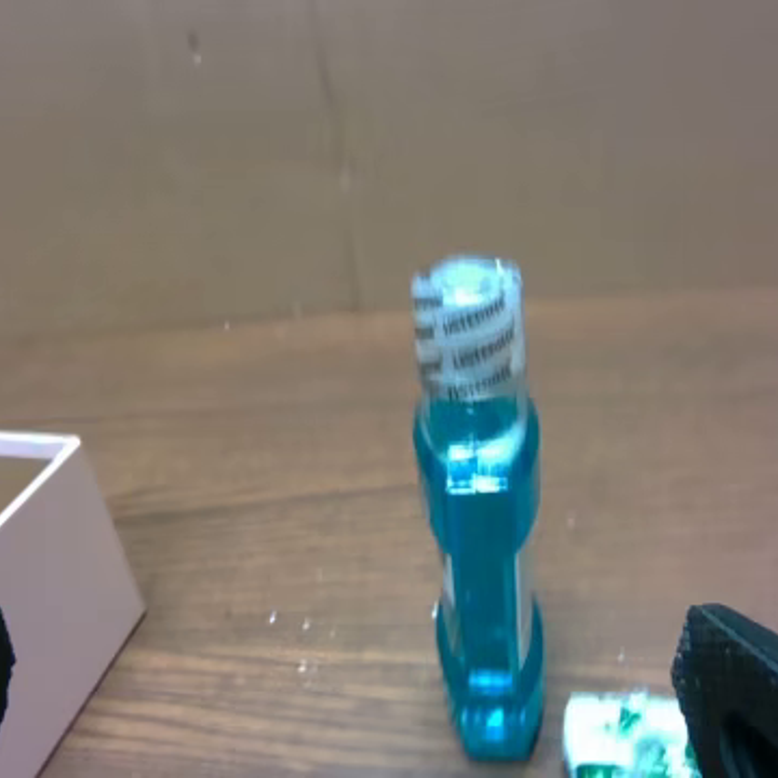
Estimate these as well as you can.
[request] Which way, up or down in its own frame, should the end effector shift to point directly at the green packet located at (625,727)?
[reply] down
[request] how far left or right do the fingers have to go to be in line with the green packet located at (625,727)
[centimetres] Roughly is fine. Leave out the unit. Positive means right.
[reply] 10
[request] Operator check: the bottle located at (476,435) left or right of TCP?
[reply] right
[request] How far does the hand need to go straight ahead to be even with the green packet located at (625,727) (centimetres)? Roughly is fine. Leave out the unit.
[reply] 9
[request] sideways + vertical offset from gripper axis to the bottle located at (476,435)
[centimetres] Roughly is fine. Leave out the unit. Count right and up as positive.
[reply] (4, -2)
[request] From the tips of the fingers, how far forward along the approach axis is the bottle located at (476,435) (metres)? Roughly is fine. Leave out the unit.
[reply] 0.10
